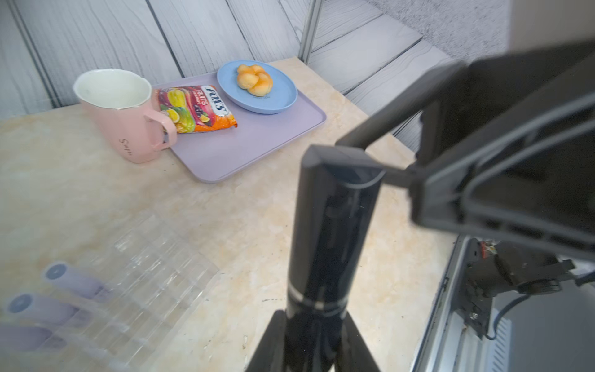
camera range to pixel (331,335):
67mm.
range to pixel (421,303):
369mm.
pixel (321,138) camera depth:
525mm.
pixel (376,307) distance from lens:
340mm.
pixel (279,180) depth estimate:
414mm.
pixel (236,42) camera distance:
555mm.
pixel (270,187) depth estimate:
398mm.
